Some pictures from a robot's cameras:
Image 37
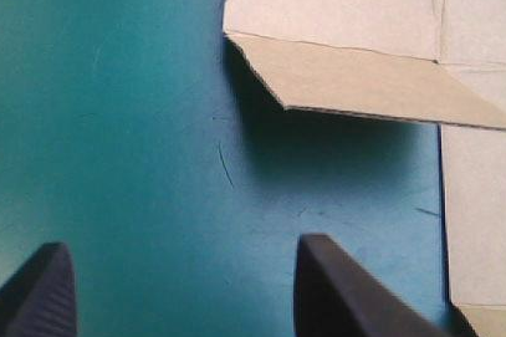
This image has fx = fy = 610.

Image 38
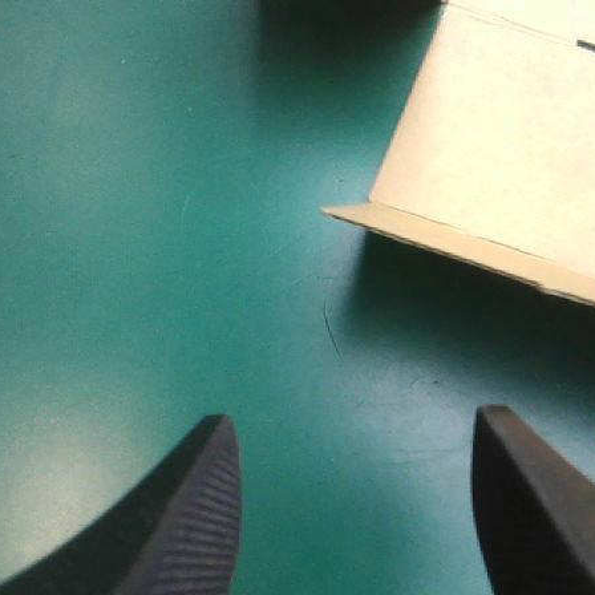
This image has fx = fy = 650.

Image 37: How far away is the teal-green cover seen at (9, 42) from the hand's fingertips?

The teal-green cover seen at (9, 42) sits 207 mm from the gripper's fingertips.

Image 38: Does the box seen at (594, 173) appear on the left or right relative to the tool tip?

The side of the gripper that the box seen at (594, 173) is on is the right.

